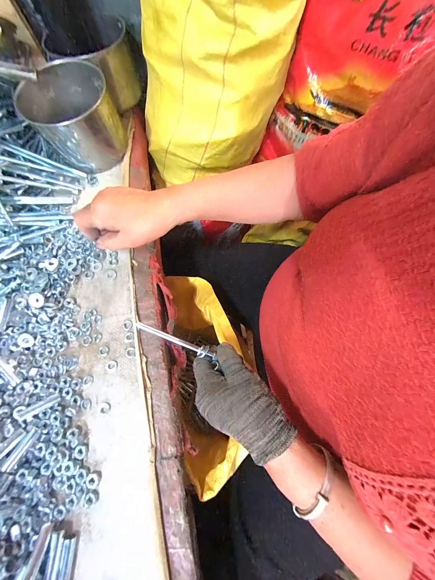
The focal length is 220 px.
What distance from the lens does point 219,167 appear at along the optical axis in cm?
44.2

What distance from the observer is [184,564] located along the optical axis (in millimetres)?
235

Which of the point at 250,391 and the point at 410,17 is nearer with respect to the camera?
the point at 250,391

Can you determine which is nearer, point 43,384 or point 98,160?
point 43,384

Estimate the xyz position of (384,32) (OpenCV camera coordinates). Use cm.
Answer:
(22.1, -34.2, 29.2)

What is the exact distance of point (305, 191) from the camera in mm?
277

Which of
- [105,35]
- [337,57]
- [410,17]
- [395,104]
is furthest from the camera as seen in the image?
[105,35]

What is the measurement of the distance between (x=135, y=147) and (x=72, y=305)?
0.313m

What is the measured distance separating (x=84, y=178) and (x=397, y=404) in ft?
1.659

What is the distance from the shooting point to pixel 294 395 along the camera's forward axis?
0.265 meters

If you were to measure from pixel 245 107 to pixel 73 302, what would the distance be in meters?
0.410

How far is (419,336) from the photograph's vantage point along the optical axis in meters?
0.143

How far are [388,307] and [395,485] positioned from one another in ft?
0.385

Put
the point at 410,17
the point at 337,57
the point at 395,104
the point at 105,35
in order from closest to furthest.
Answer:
the point at 395,104 → the point at 410,17 → the point at 337,57 → the point at 105,35

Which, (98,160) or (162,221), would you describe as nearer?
(162,221)

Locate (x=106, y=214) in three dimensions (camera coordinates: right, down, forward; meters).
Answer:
(-0.131, -0.090, 0.261)

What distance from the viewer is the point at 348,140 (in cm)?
22.0

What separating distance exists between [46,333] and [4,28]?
0.423 meters

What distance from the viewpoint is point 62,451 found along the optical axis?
258 millimetres

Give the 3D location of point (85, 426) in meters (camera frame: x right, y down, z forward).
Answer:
(-0.166, 0.172, 0.277)

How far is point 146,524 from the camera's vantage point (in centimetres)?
24.5

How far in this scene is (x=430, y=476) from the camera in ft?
0.436

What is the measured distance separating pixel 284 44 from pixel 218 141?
0.501ft
